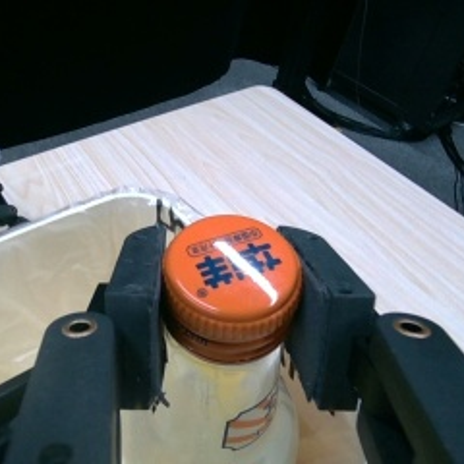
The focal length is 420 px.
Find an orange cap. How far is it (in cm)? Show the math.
Pixel: (232, 271)
Edges: (232, 215), (232, 362)
Apparent span = 362 − 215 = 147 px
Actual span ≈ 3.1 cm
Distance from the camera = focal length × actual span ÷ apparent span = 420 × 3.1 ÷ 147 = 8.9 cm
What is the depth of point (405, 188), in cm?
44.9
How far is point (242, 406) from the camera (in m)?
0.087
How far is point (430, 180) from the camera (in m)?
1.452
